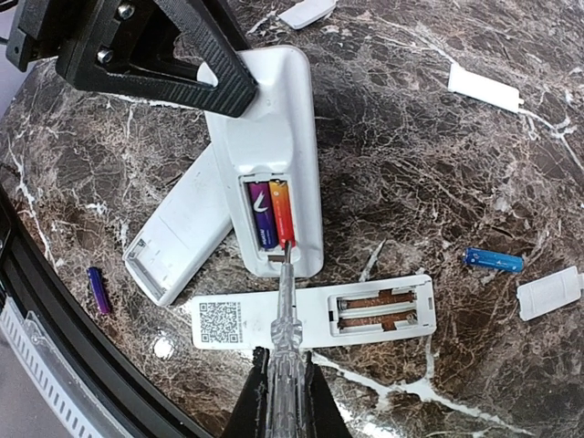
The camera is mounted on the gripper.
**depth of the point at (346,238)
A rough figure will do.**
0.20 m

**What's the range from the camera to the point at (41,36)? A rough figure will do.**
0.08 m

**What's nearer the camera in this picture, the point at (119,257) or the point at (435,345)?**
The point at (435,345)

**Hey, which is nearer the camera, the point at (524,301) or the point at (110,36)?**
The point at (110,36)

